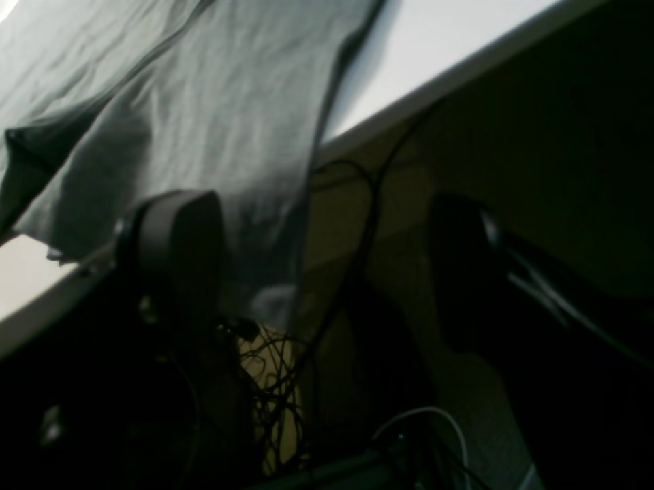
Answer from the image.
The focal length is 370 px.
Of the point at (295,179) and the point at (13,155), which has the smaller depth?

the point at (295,179)

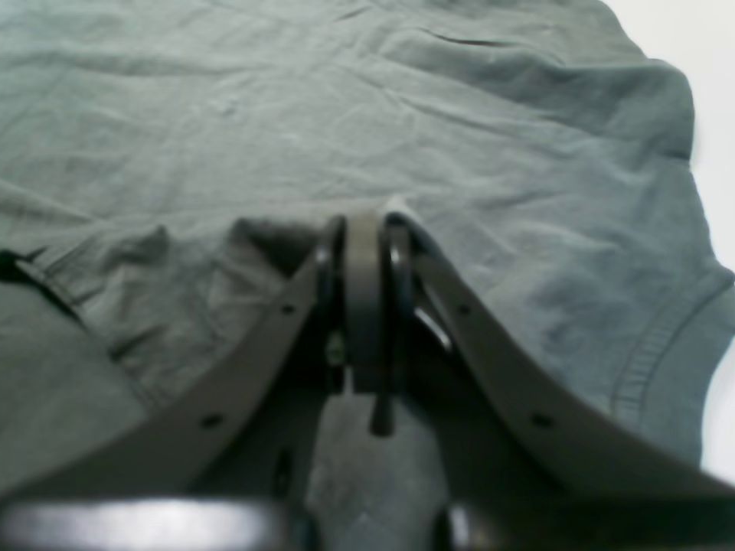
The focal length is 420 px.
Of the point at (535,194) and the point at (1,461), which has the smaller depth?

the point at (1,461)

